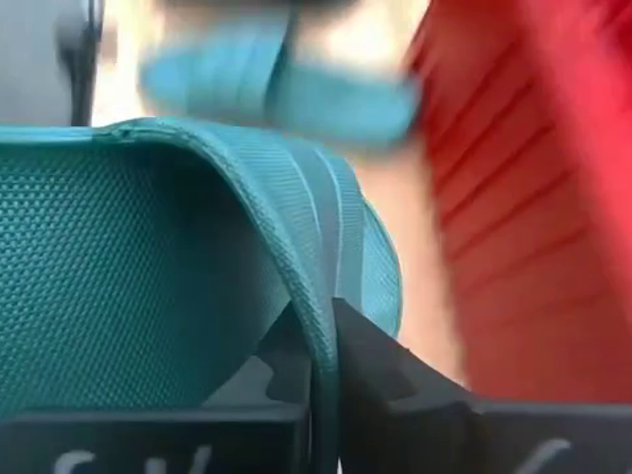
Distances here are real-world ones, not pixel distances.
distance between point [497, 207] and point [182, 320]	22 cm
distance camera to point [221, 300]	13 cm
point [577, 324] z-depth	21 cm
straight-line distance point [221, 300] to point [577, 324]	17 cm
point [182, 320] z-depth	12 cm
